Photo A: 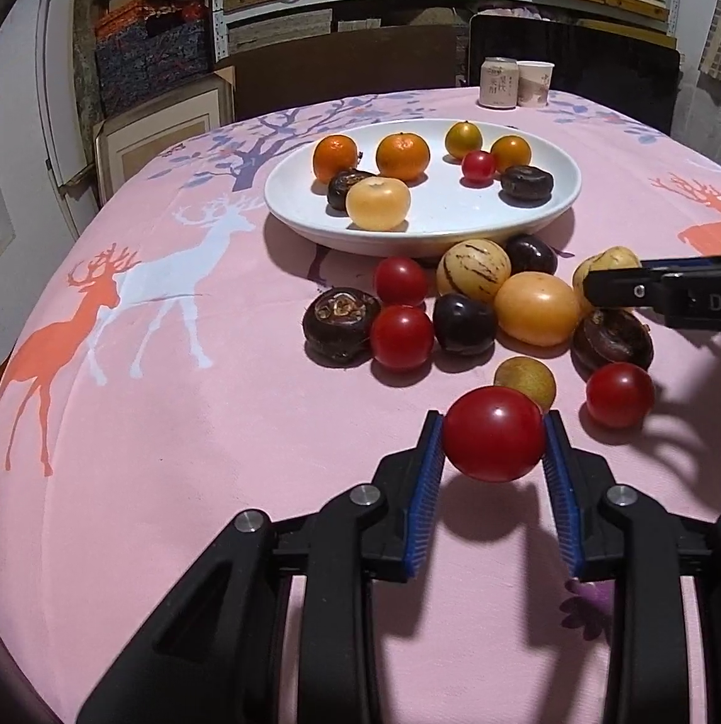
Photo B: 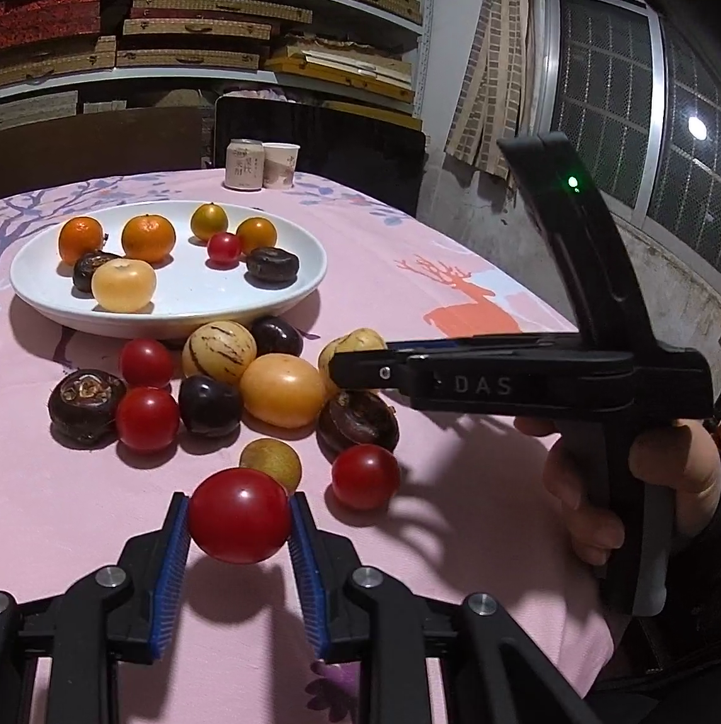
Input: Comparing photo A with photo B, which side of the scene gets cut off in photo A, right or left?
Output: right
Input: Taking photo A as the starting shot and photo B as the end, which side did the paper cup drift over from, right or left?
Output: right
